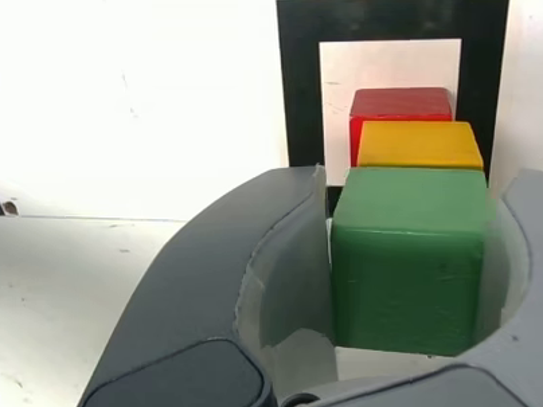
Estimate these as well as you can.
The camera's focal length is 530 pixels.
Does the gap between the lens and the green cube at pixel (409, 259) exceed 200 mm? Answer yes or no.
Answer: No.
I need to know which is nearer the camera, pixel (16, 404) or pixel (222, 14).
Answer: pixel (222, 14)
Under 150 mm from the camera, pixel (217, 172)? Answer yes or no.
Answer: No.
